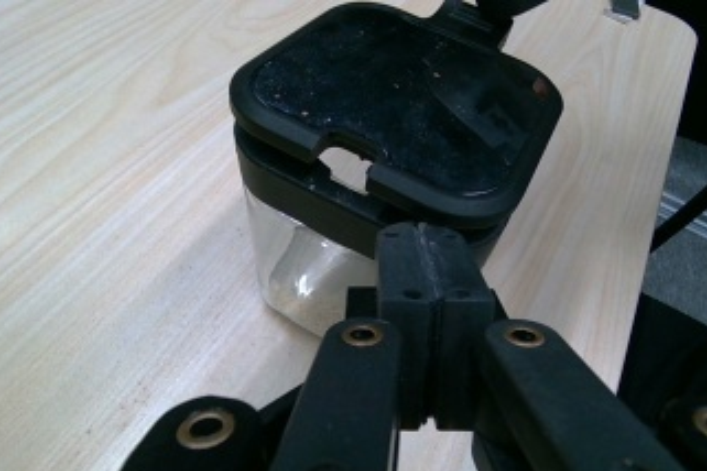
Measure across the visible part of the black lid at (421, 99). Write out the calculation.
True size ~ 7.4 cm
Opposite edges: (290, 36), (538, 156)
Apparent size = sqrt((538 - 290)**2 + (156 - 36)**2) = 276 px
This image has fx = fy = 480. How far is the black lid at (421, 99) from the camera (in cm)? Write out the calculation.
Depth = focal length * true size / apparent size = 480 * 7.4 / 276 = 12.9 cm
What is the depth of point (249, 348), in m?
0.174
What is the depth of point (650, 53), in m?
0.324
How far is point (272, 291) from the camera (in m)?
0.170
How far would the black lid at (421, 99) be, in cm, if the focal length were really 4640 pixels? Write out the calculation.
Depth = focal length * true size / apparent size = 4640 * 7.4 / 276 = 124.4 cm
